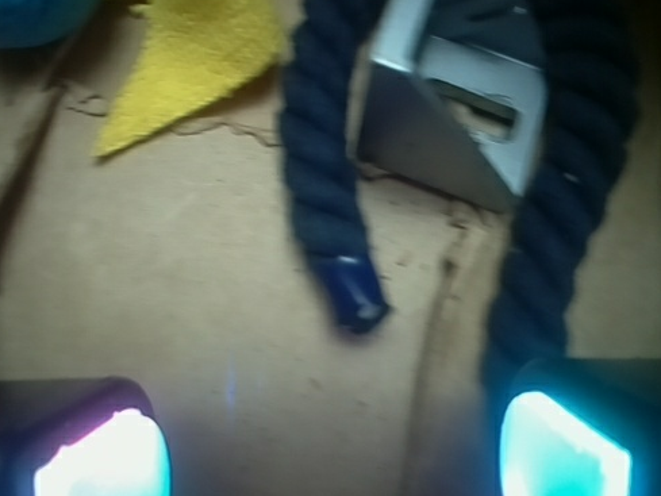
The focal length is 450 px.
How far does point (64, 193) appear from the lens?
4.07 inches

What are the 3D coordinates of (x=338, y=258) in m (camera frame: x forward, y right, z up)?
(0.090, 0.002, -0.002)

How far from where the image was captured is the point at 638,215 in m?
0.109

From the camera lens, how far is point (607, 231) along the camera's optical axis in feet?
0.353

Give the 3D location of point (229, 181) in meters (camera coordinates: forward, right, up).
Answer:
(0.109, -0.025, 0.016)

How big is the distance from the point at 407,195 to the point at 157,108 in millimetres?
64

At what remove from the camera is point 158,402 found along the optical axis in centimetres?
9.5

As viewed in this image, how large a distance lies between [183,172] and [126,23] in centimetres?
4.4

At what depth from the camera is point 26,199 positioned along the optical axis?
0.334 feet

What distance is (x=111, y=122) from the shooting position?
0.104 meters

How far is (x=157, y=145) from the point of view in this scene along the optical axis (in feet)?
0.355

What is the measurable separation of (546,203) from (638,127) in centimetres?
4.1

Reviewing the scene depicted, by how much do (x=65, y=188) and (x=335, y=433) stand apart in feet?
0.282

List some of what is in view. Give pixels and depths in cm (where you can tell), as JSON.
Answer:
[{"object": "metal block", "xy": [462, 80], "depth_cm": 10.3}, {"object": "blue rope", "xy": [315, 147]}]

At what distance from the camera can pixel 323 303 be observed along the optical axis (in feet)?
0.346
